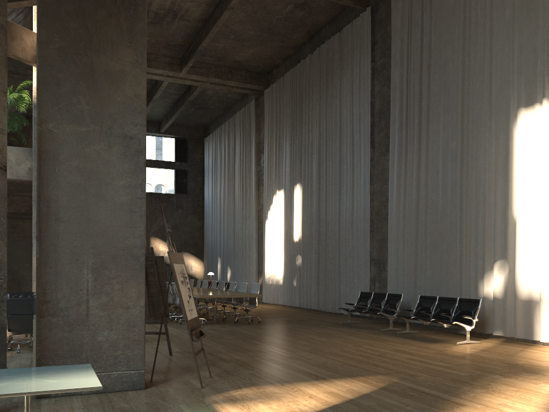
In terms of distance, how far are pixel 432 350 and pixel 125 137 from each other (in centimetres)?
604

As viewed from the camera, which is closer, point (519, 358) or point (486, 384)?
point (486, 384)

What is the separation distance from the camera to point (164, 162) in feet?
99.0

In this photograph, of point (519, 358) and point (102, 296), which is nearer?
point (102, 296)

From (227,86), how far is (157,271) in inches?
621

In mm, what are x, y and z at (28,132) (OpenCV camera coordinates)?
(-12089, -3527, 27332)

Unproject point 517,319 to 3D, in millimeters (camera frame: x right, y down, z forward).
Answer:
(4603, 2138, 9838)

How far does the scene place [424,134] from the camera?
42.2 ft

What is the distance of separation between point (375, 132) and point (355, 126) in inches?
31.5

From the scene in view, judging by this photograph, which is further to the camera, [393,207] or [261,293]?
[261,293]

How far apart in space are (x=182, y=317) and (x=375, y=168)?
6808 millimetres

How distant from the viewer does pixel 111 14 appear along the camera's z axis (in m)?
6.08

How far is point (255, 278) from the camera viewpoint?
2254cm

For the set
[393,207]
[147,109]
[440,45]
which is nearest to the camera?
[440,45]

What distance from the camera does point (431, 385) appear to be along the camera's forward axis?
598cm

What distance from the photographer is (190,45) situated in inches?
787

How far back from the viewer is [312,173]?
1819 cm

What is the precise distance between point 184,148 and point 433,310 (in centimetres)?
2219

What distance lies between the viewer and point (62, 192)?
18.5ft

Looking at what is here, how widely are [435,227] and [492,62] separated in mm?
3589

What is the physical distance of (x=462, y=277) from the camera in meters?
11.3

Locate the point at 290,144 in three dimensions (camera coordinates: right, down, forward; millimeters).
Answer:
(568, -2192, 19840)

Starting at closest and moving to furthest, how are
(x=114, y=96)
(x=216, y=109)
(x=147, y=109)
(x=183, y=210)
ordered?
(x=114, y=96) < (x=147, y=109) < (x=216, y=109) < (x=183, y=210)
